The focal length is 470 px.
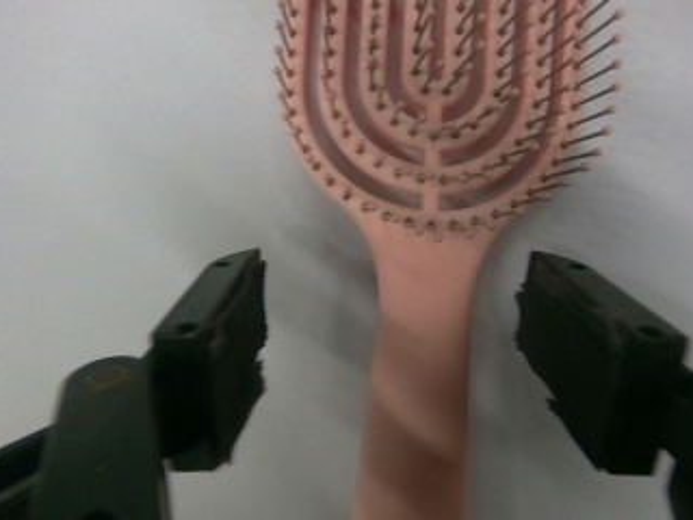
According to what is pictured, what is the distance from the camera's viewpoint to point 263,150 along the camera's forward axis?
12.1 centimetres

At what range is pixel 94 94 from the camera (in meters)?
0.121

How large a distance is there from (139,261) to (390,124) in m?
0.075

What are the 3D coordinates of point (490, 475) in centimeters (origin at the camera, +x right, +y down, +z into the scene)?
(3.9, 5.9, 12.8)

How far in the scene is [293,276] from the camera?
12.5 centimetres

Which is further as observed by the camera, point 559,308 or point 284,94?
point 284,94

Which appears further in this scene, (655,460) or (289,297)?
(289,297)

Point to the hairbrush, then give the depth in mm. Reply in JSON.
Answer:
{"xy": [436, 204], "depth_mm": 102}

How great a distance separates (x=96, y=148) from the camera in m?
0.123

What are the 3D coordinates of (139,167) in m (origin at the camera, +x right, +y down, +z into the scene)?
(-0.054, -0.024, 0.123)

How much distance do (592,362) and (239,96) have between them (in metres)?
0.099

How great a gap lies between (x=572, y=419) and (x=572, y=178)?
0.065m

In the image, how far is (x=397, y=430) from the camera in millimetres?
102

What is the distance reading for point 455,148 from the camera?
0.103 m

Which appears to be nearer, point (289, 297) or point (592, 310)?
point (592, 310)

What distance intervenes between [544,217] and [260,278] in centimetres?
7.4

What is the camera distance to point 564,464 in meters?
0.127

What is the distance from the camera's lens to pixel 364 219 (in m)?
0.103
